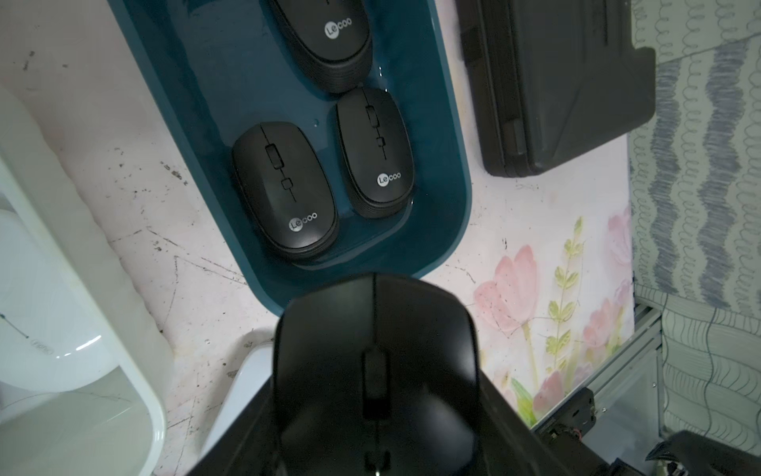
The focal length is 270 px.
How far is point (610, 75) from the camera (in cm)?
23.9
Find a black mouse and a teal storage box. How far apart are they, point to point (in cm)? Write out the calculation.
Black mouse: at (278, 169), depth: about 17.9 cm
Teal storage box: at (226, 80), depth: about 18.1 cm
Gap across the image: about 6.8 cm
Depth gap = 18.1 - 17.9 = 0.2 cm
Total distance = sqrt(gap across the image^2 + depth gap^2) = sqrt(6.8^2 + 0.2^2) = 6.8 cm
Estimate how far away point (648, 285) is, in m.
0.486
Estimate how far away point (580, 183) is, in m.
0.347
